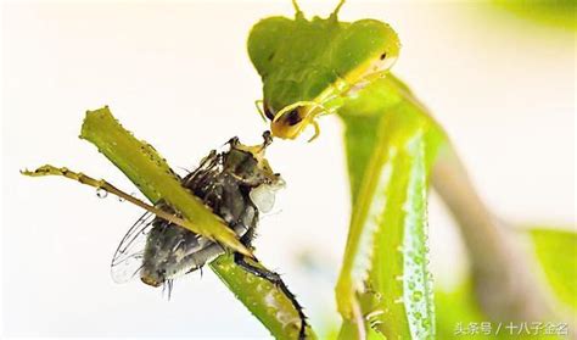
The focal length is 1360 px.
Out of the surface at (160,233) and the surface at (349,137), the one further from the camera is the surface at (349,137).
The z-distance from the camera to the fly located at (228,200) is 0.074 m.
The surface at (158,265) sits 0.074 m from the camera.
The straight-line distance between the fly located at (228,200) and the surface at (160,233) is 0.004 m.
Measured in 3D, the distance from the surface at (158,265) to the surface at (388,239) is 0.014 m.
The range from the camera to the surface at (388,239) is 0.080 m.
